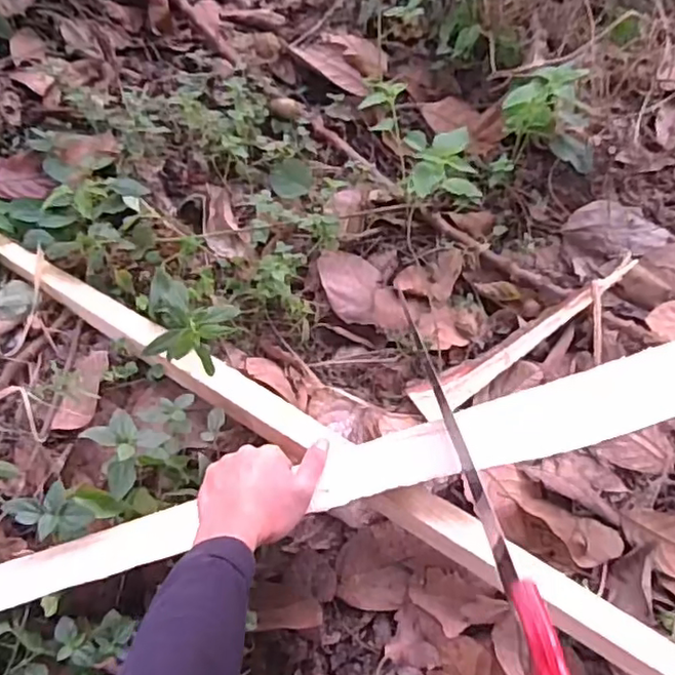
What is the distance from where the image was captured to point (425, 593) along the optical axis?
620 millimetres

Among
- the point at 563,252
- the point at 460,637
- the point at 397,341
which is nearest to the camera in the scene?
the point at 460,637

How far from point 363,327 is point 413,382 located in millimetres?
86

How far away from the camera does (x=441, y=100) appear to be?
91.4 centimetres

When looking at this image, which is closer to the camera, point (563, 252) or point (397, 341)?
point (397, 341)

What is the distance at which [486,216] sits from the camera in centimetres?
84.5

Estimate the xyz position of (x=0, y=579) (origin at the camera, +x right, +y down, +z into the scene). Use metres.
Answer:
(-0.312, 0.226, 0.559)

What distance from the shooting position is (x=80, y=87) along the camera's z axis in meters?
0.84

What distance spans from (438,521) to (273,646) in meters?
0.20

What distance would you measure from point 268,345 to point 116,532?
0.26m

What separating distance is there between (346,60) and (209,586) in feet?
2.45

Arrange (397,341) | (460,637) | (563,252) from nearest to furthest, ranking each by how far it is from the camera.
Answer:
(460,637) → (397,341) → (563,252)

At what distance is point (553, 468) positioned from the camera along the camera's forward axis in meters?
0.70

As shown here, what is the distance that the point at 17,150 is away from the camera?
0.78 metres

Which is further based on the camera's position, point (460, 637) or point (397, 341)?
point (397, 341)

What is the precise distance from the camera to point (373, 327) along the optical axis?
0.75 meters

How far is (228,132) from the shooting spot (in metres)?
0.81

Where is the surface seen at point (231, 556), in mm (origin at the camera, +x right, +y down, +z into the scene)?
(-80, 165, 458)

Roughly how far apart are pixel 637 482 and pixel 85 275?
643 millimetres

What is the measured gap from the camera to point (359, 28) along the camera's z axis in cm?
99.5

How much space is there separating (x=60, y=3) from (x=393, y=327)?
2.292ft

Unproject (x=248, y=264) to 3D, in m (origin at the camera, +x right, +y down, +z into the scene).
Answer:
(-0.106, -0.079, 0.760)
